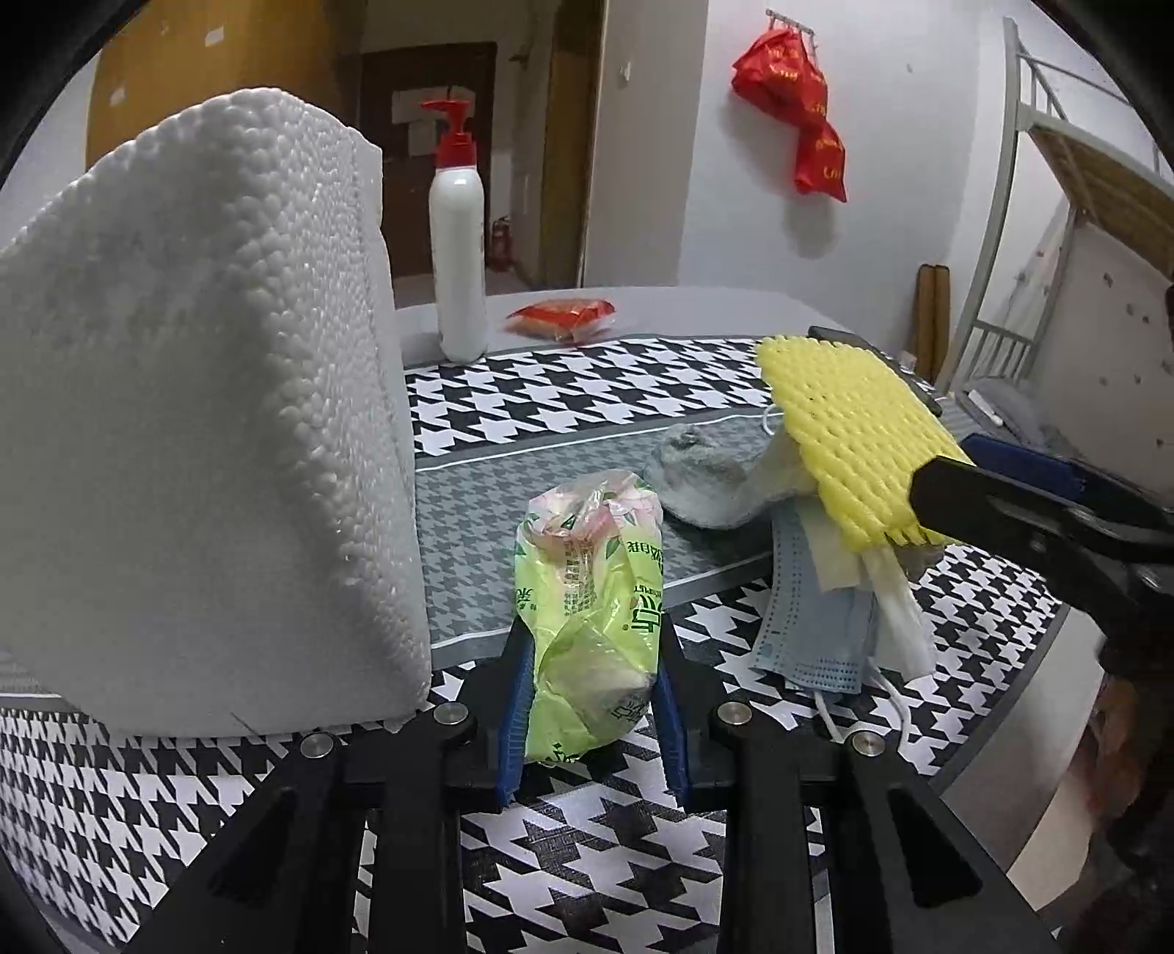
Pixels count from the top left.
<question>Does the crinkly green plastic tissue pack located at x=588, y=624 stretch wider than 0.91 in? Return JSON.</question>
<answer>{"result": true}</answer>
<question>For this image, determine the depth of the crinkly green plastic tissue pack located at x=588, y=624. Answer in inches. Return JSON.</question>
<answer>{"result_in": 4.2}</answer>
